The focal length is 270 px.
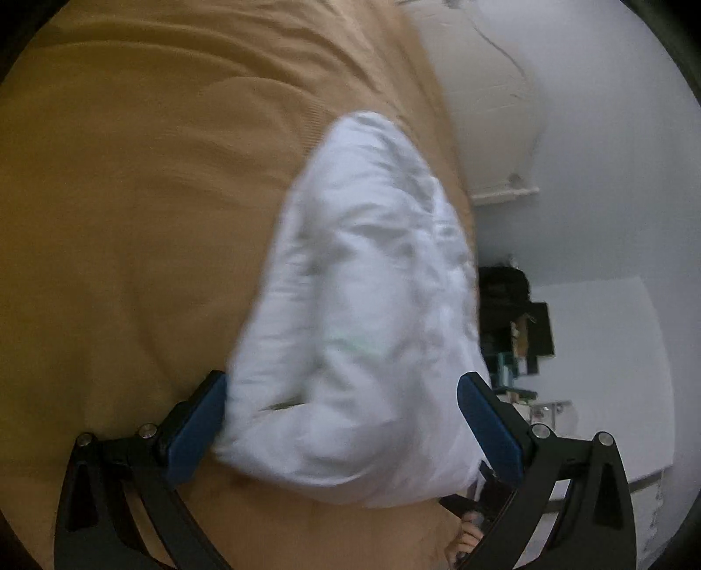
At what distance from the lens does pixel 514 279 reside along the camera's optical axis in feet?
5.644

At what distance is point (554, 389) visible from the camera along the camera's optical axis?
1.567m

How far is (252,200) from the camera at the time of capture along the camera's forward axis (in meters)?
0.135

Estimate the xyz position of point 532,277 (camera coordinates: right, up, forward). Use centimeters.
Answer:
(183.6, 15.9, 221.3)

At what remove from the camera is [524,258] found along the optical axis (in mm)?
2066

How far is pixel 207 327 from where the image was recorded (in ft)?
0.351

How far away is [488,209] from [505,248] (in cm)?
47.9

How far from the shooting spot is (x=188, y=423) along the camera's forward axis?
0.070 meters

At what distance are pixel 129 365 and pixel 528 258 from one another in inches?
104.24

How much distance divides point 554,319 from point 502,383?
975mm

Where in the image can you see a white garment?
[364, 307]

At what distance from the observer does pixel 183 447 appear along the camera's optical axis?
0.064 metres

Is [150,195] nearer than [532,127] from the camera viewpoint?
Yes

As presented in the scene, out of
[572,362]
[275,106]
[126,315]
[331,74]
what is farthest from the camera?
[572,362]

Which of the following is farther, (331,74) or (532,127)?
(532,127)

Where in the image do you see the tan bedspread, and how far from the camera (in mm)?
(132,197), 77 mm

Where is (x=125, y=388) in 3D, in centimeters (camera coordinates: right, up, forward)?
(-8.1, -3.5, 6.9)

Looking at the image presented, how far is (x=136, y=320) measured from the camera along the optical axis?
0.257 ft
